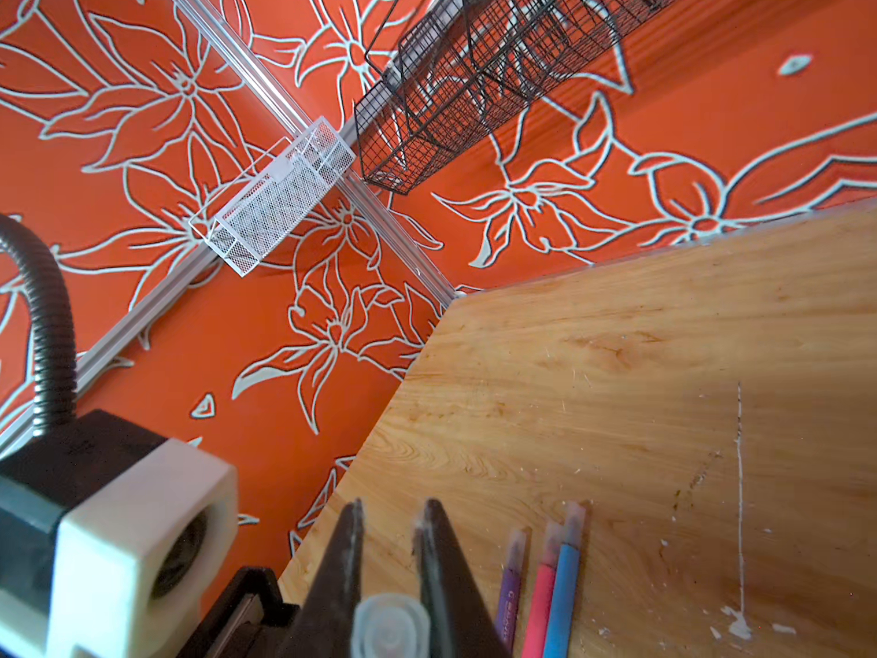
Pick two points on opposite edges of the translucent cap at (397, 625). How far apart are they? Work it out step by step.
Actual size ≈ 1.2 cm
Edge pixels: (352, 625), (430, 625)
Size in pixels = 430 − 352 = 78 px
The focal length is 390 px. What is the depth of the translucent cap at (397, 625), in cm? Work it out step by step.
Depth = focal length × actual size ÷ size in pixels = 390 × 1.2 ÷ 78 = 6.0 cm
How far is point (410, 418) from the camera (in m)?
0.668
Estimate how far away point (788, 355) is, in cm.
31.8
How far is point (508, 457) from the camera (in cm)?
45.5
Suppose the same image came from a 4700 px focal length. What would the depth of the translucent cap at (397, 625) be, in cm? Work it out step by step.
Depth = focal length × actual size ÷ size in pixels = 4700 × 1.2 ÷ 78 = 72.3 cm
